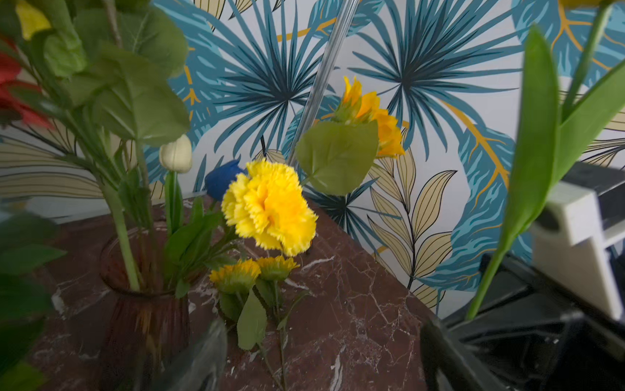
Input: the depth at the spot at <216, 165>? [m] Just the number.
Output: 0.734
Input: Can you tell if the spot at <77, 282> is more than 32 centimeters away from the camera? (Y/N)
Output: Y.
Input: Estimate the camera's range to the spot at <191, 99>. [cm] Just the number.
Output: 57.2
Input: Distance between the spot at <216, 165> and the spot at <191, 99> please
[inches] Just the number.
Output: 8.0
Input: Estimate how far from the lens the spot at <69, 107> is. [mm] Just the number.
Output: 158
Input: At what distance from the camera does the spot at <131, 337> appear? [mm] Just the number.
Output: 283
